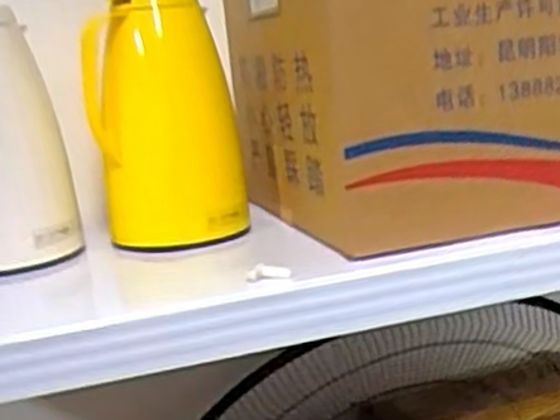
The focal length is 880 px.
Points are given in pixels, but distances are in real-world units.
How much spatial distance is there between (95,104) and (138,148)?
66mm

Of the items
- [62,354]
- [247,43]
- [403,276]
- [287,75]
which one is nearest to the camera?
[62,354]

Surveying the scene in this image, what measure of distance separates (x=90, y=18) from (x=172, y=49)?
89 millimetres

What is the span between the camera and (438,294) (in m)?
0.764

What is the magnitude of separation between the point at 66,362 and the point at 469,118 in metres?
0.396

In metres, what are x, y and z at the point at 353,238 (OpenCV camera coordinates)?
(0.069, 0.027, 0.830)

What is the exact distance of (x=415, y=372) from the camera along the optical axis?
3.666 ft

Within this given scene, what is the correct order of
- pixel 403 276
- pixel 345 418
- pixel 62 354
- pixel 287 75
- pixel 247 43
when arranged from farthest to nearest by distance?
1. pixel 345 418
2. pixel 247 43
3. pixel 287 75
4. pixel 403 276
5. pixel 62 354

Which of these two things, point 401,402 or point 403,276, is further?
point 401,402

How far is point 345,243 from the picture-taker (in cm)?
84.0

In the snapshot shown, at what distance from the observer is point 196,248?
2.993ft

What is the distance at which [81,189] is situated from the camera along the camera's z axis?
97.1 centimetres

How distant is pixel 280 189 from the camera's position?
39.46 inches

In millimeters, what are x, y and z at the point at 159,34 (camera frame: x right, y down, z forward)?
(-125, -182, 927)

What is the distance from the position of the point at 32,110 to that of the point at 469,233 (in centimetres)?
48.4

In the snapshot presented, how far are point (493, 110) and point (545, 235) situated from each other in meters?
0.140

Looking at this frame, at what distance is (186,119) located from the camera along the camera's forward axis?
0.912 metres

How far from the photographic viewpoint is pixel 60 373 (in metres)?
0.687

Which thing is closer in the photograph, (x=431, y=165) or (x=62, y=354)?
(x=62, y=354)

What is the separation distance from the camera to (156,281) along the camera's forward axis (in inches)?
35.97

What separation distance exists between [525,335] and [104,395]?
527 mm

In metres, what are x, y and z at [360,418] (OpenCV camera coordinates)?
(0.103, 0.264, 1.102)

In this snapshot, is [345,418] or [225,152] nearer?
[225,152]
